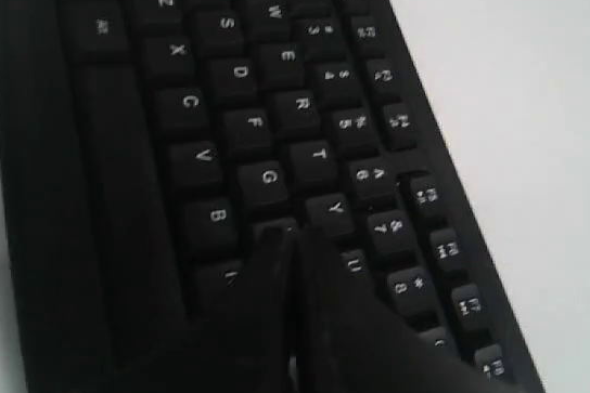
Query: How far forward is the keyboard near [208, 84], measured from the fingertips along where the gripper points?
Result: 0.065 m forward.
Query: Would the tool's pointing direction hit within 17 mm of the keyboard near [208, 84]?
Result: nope
